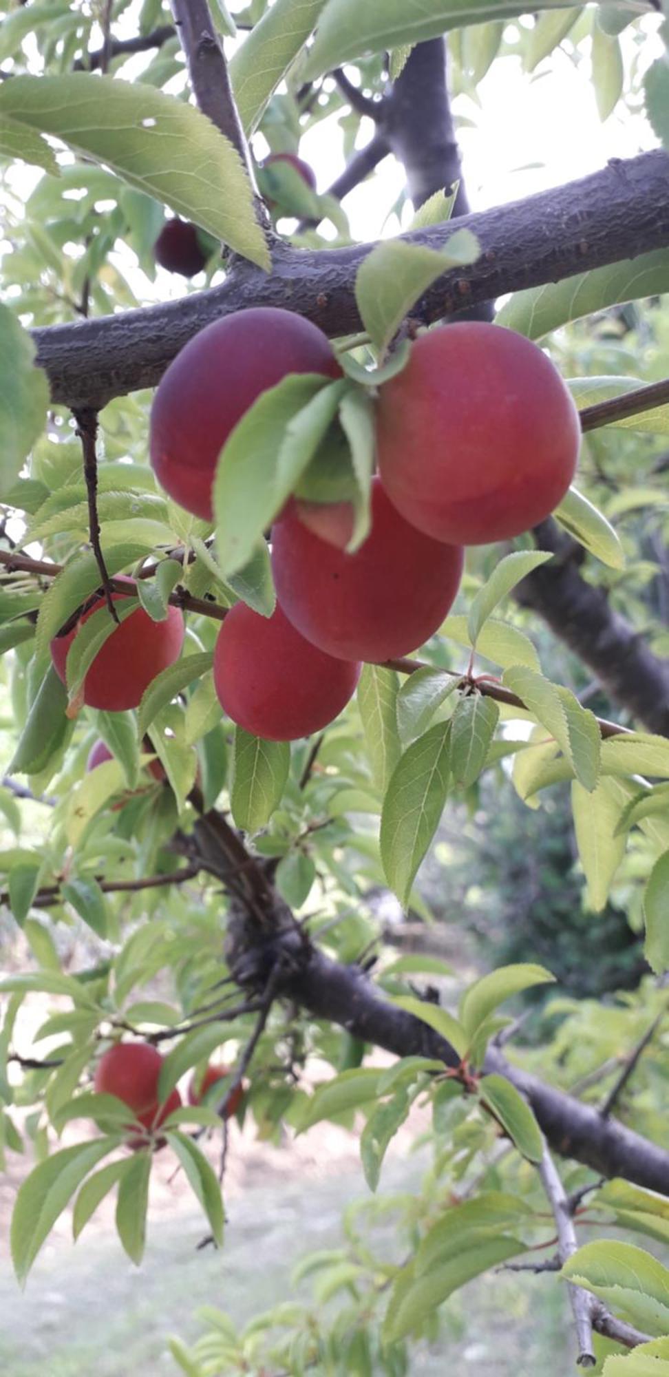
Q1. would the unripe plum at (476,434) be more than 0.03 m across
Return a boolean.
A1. True

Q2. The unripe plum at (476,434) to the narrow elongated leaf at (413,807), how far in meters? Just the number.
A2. 0.145

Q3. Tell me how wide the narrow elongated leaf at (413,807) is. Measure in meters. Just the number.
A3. 0.016

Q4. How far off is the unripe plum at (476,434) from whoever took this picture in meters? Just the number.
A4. 0.257

